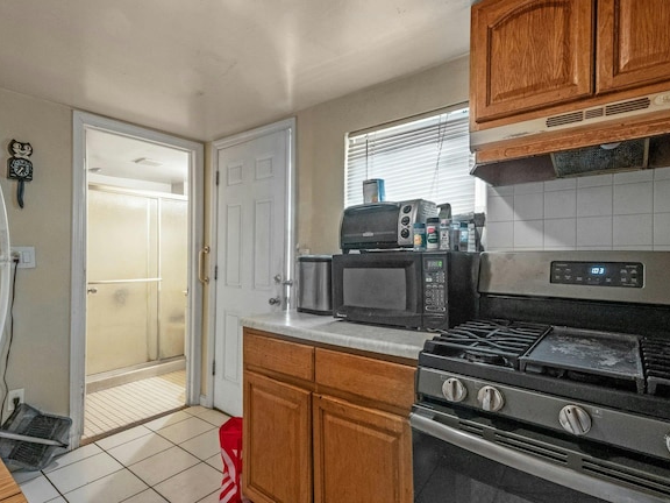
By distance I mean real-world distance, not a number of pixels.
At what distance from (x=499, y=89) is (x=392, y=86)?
2.67 ft

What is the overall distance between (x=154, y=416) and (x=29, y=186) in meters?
1.77

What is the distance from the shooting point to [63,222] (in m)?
2.37

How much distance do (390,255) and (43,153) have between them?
86.8 inches

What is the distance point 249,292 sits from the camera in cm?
269

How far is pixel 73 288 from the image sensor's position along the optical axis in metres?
2.40

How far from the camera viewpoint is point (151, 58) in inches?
69.8

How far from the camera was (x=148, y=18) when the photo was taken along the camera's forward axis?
148 cm

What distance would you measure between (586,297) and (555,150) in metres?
0.50

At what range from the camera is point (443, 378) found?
3.22 ft

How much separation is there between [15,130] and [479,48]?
98.0 inches

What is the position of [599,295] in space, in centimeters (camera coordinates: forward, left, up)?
(119, -88, -14)

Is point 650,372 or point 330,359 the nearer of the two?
point 650,372

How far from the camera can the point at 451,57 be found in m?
1.71

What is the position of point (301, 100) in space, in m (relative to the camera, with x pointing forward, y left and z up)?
(2.25, 0.20, 0.91)

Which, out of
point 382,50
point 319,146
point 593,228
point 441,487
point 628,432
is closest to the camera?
point 628,432

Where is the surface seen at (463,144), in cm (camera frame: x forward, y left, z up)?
(172, -61, 50)

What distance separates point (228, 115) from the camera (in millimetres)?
2500

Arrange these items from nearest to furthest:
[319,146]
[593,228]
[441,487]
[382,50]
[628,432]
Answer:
[628,432] < [441,487] < [593,228] < [382,50] < [319,146]

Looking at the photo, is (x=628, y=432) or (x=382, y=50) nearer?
(x=628, y=432)

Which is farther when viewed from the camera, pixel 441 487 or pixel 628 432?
pixel 441 487

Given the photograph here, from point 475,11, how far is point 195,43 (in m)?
1.16

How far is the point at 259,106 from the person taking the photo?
234 centimetres
